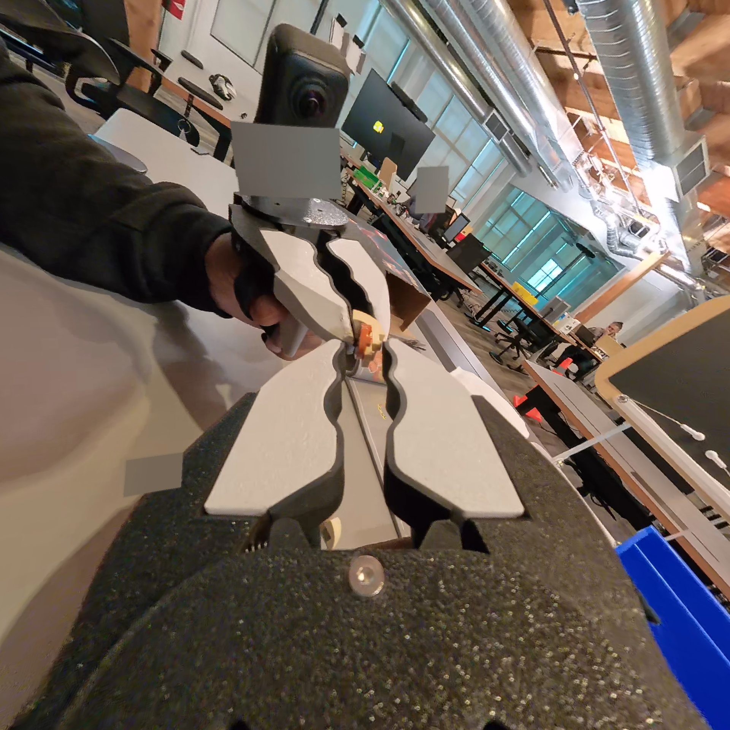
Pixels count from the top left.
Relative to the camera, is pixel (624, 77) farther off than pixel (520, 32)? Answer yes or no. no
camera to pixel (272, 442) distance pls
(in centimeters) 7.8
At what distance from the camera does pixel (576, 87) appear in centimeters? 415.8
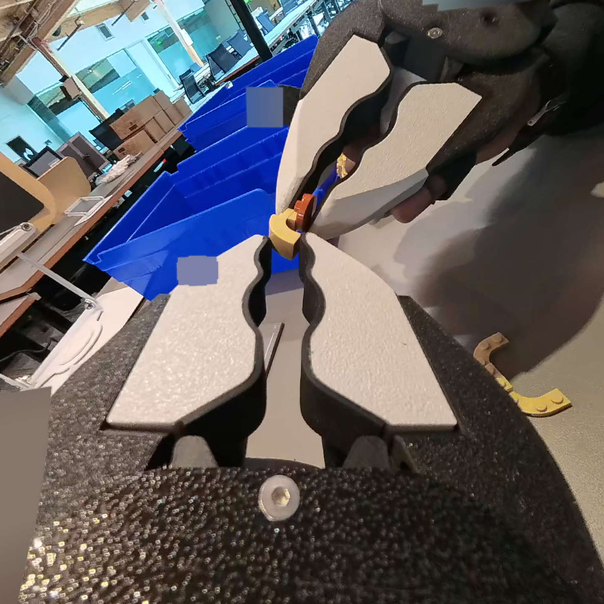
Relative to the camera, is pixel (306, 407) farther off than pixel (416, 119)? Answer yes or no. no
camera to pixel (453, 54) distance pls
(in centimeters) 13.8
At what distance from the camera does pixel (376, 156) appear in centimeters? 13.6
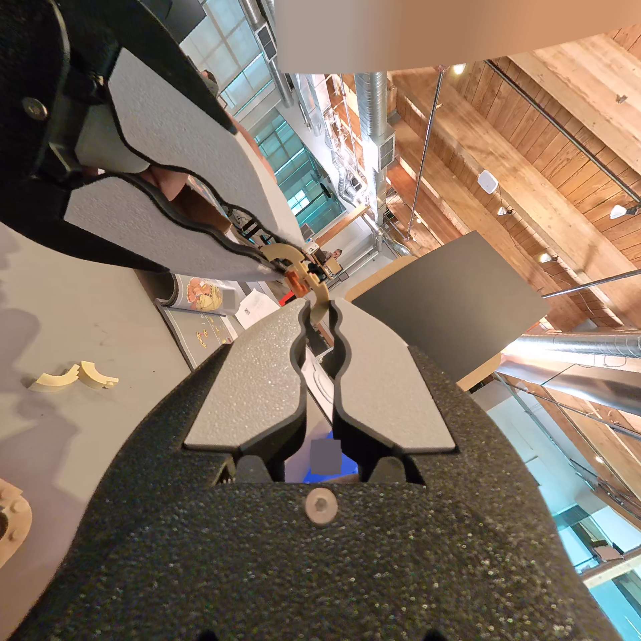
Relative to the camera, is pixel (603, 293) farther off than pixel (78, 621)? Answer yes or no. yes
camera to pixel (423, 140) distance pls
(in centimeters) 444.9
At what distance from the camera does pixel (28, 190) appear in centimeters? 10.0
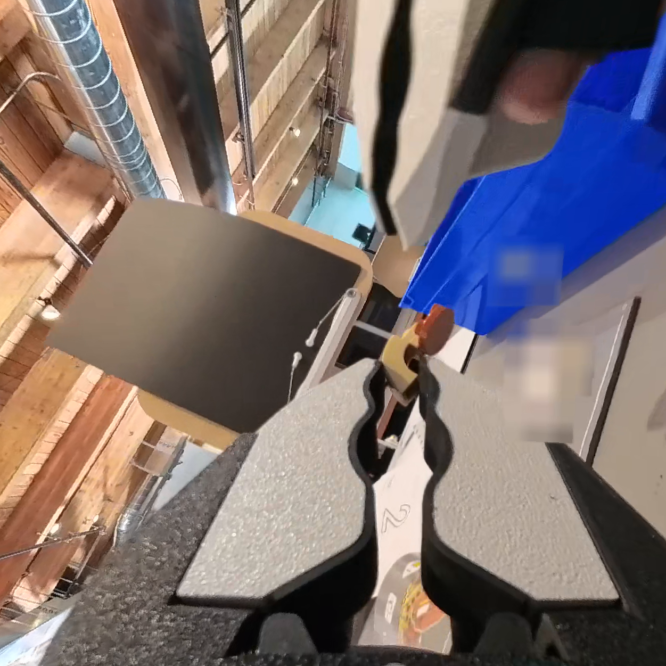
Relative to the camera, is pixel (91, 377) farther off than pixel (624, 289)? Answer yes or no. yes
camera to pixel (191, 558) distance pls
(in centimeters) 6.7
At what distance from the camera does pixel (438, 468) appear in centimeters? 8.3
